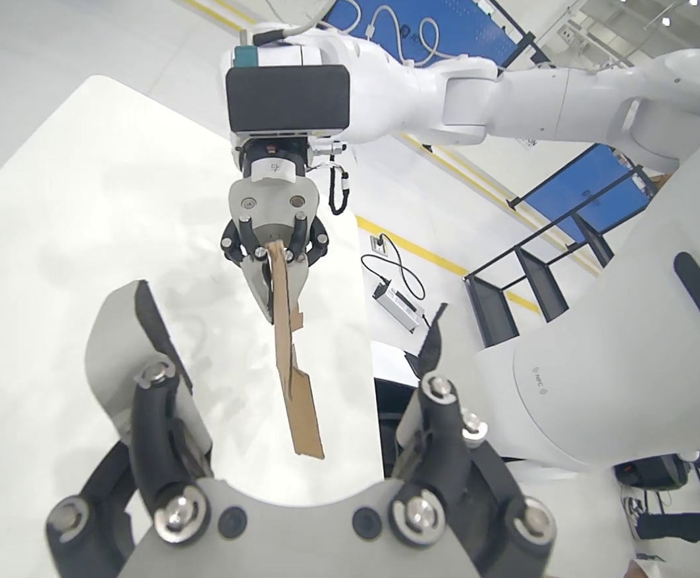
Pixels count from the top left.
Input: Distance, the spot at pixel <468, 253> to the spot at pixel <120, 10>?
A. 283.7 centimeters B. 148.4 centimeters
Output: A
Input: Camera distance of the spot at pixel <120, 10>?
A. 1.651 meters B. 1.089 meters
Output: A
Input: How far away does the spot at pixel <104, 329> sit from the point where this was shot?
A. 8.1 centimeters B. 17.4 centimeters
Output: A
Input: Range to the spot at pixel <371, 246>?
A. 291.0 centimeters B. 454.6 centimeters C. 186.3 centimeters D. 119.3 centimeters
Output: C
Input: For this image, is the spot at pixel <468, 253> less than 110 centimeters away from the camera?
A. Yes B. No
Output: B
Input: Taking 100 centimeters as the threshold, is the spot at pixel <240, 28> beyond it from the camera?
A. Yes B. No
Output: A
